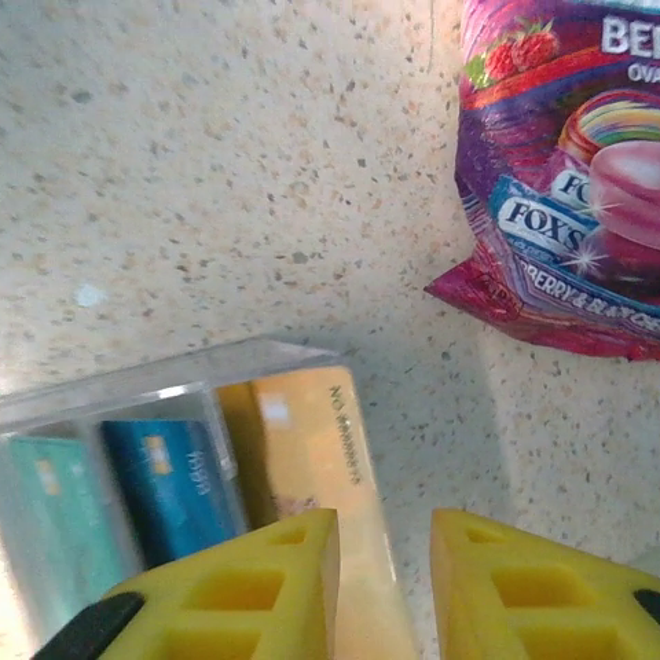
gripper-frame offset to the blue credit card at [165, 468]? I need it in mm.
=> It's 60 millimeters left, 26 millimeters down and 48 millimeters forward.
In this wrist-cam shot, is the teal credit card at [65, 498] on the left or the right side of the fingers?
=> Hmm, left.
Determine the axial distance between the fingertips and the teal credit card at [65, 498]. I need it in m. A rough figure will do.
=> Still 0.05 meters.
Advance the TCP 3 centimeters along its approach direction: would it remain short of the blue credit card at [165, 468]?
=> Yes
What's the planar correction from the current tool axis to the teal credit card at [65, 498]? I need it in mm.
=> In the end effector's frame, pointing the fingers straight at the teal credit card at [65, 498] calls for a shift of 90 millimeters left and 36 millimeters down.
